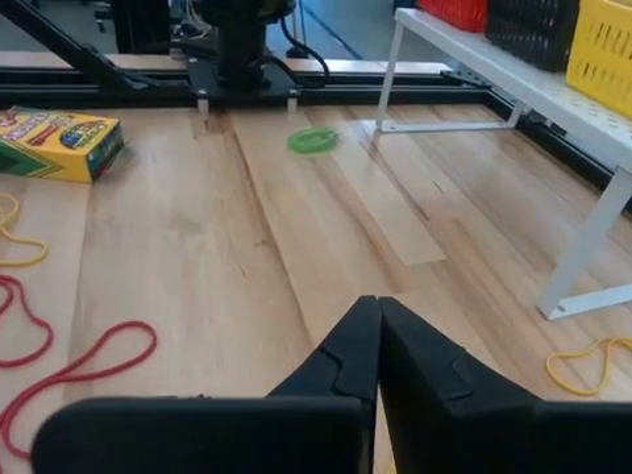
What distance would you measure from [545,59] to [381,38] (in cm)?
295.4

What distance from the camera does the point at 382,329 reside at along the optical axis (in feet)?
0.276

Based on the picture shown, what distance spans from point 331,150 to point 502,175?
0.644 feet

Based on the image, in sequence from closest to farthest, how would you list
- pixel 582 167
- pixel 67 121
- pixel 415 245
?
pixel 415 245
pixel 67 121
pixel 582 167

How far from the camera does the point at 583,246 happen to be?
0.266 meters

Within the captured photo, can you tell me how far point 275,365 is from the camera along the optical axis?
10.11 inches

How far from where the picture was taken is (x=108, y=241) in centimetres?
32.6

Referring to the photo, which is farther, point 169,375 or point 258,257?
point 258,257

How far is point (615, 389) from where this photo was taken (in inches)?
10.39

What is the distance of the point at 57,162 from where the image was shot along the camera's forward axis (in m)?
0.369

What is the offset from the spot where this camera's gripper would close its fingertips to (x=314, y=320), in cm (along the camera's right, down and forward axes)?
(-1.8, 3.7, 17.8)

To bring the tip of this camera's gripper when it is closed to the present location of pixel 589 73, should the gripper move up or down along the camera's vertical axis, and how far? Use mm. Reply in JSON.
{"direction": "up", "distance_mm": 131}

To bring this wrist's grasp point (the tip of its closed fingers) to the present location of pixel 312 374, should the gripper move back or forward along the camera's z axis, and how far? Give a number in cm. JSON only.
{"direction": "back", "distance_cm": 4.3}

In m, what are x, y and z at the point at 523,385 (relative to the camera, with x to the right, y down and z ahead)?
(0.132, 0.094, 0.261)

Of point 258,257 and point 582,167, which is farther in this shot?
point 582,167

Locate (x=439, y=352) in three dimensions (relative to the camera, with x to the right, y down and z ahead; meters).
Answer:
(0.021, 0.020, 0.071)

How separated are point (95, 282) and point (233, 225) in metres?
0.108

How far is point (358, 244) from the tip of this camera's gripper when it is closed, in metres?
0.245

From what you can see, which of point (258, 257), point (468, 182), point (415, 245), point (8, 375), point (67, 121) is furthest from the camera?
point (468, 182)

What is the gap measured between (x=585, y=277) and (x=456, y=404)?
1.189 feet

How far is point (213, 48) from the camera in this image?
57.4cm

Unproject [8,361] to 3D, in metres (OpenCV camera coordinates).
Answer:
(-0.168, 0.068, 0.242)

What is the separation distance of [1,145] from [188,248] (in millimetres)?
185

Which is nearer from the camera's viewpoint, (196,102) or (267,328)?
(267,328)

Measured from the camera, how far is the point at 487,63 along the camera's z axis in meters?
0.326

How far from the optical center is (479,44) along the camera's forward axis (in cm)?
36.4

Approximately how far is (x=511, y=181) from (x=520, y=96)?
187mm
